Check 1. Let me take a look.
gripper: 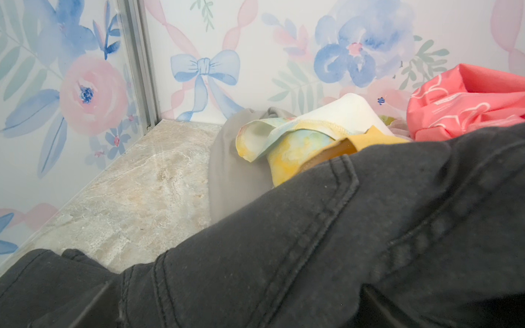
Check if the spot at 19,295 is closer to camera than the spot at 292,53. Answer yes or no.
yes
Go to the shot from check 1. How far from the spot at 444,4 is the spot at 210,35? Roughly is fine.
36 cm
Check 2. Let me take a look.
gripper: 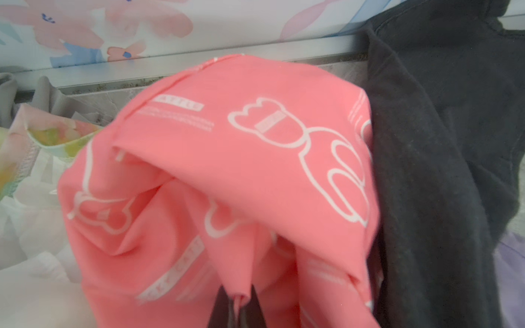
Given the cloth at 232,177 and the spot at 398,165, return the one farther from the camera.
the spot at 398,165
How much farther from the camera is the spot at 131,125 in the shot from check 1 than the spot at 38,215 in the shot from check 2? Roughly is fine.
35 cm
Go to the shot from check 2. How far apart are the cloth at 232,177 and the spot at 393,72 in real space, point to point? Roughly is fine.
17 cm
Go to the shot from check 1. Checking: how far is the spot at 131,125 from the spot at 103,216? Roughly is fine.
26 cm
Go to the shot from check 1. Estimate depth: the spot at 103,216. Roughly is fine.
27 cm
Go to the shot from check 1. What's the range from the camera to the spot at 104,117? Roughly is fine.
41 cm
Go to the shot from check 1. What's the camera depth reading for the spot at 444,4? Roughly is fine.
39 cm
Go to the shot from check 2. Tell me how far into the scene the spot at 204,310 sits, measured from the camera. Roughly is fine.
9 cm
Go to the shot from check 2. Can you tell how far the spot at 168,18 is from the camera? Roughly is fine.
21 cm
